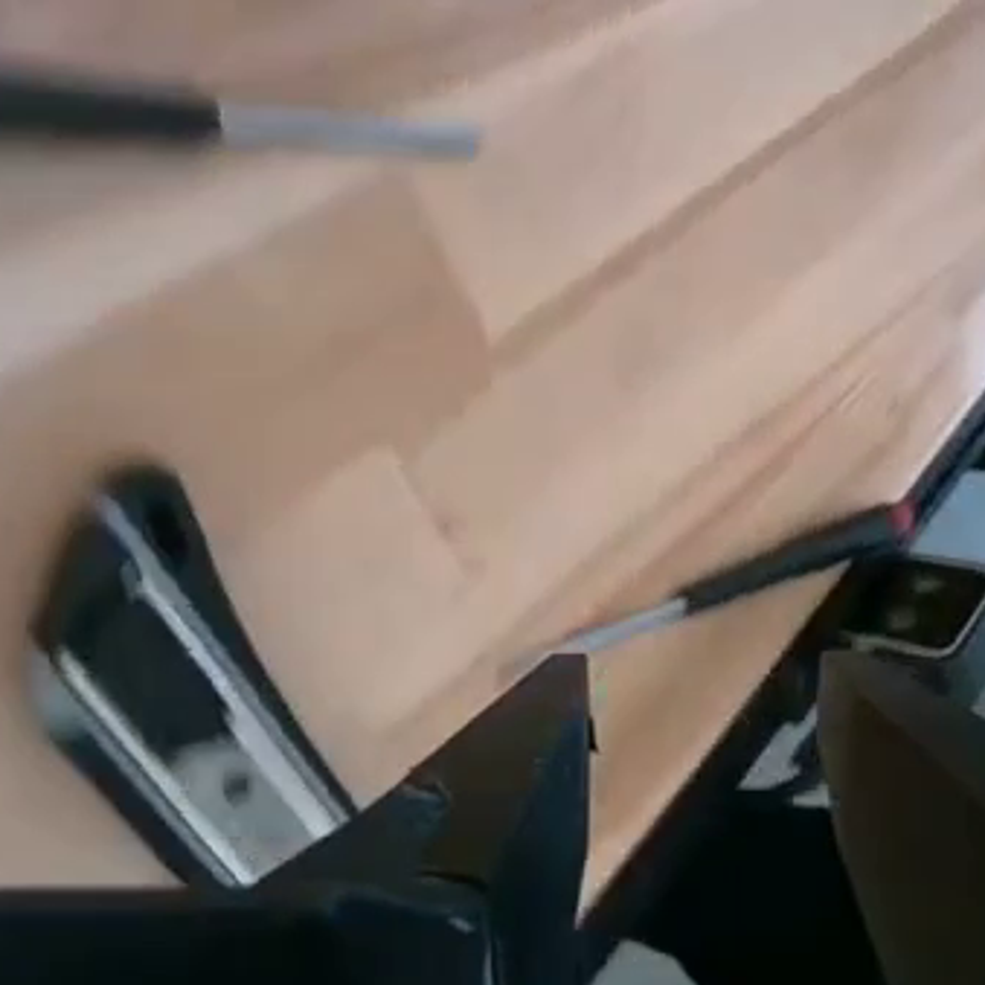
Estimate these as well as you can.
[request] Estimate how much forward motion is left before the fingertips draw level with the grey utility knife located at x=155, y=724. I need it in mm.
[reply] Counting only the direction the gripper points, the grey utility knife located at x=155, y=724 is ahead of the jaw tips by 37 millimeters.
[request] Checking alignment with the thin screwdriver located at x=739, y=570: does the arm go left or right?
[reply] Relative to the end effector, the thin screwdriver located at x=739, y=570 falls on the right.
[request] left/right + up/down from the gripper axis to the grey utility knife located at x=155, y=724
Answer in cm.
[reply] To line the gripper up with the grey utility knife located at x=155, y=724 in its own frame, it should move 8.6 centimeters to the left and 2.7 centimeters down.
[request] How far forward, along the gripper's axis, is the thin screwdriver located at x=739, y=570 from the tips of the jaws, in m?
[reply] Looking down the gripper's axis, the fingertips are behind the thin screwdriver located at x=739, y=570 by 0.163 meters.
